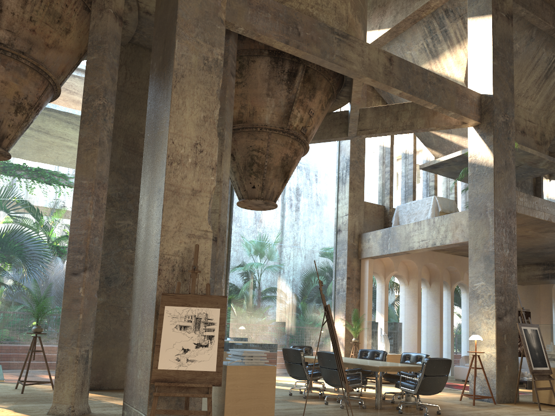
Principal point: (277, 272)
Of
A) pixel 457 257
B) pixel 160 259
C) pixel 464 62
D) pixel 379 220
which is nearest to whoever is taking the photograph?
pixel 160 259

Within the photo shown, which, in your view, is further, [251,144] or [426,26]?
[426,26]

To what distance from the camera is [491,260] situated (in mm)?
9455

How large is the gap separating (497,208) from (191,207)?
6752mm

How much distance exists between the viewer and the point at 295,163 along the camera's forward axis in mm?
9477

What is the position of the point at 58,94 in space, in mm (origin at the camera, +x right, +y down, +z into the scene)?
(-3594, -2918, 7809)

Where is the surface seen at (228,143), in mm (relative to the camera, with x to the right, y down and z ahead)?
(-777, -2070, 7631)

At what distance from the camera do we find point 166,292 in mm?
5325

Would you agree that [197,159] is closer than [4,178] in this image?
Yes

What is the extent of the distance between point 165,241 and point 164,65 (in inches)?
91.5

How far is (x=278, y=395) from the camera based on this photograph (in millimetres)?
8889

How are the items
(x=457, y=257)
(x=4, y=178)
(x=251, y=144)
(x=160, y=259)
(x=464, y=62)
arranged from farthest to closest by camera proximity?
(x=4, y=178), (x=457, y=257), (x=464, y=62), (x=251, y=144), (x=160, y=259)

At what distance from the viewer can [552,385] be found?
29.0ft

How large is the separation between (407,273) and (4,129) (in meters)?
11.3

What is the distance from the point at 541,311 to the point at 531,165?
6977 millimetres

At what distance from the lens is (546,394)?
9167mm

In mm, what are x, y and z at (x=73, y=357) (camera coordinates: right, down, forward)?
(-2621, 1098, 6118)

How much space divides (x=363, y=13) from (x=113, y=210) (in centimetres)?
600

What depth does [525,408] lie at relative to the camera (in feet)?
28.3

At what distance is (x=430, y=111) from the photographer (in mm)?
10343

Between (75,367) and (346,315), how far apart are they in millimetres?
8394

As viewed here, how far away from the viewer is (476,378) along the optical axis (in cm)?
947

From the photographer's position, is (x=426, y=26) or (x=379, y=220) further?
(x=379, y=220)
